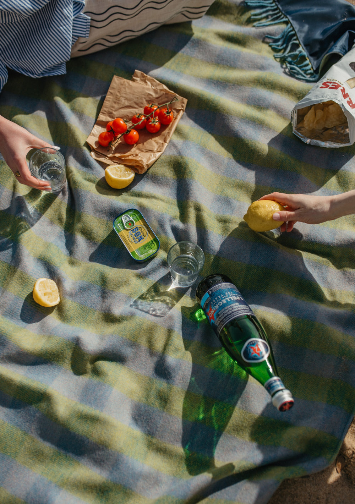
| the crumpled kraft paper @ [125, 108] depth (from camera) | 944 millimeters |
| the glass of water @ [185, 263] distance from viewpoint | 845 millimeters |
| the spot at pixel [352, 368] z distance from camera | 753 millimeters |
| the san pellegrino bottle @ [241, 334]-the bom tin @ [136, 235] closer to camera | the san pellegrino bottle |
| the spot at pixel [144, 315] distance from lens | 806 millimeters |
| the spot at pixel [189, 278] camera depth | 818 millimeters |
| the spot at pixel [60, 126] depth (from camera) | 948 millimeters |
